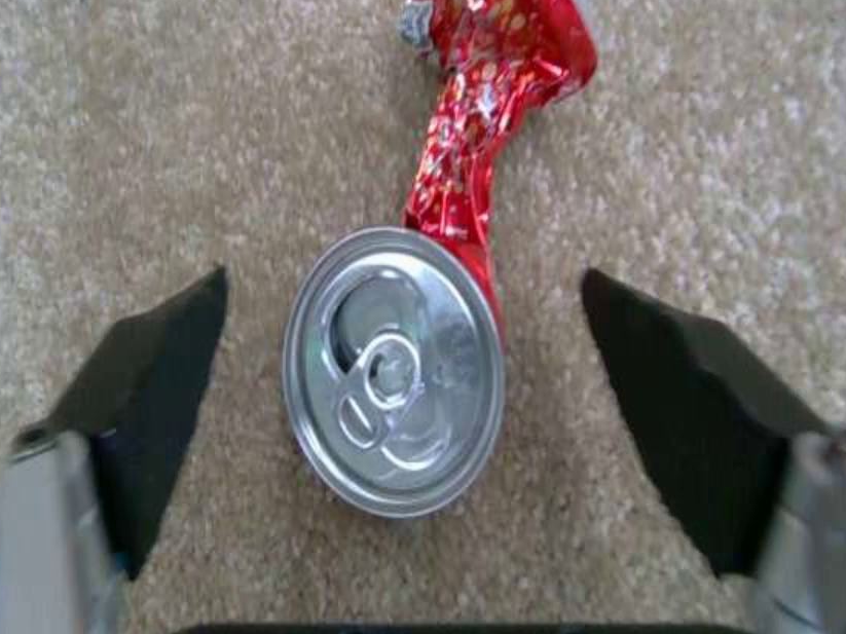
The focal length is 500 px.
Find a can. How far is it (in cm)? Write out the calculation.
Pixel: (415, 443)
Edges: (283, 372), (503, 372)
Span in the image = 503 − 283 = 220 px
Real span ≈ 5.6 cm
Depth = focal length × real span ÷ span in the image = 500 × 5.6 ÷ 220 = 12.7 cm
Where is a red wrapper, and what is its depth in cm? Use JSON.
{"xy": [494, 1], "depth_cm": 12.9}
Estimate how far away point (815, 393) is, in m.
0.131
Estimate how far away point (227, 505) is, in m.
0.139
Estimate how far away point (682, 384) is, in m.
0.093
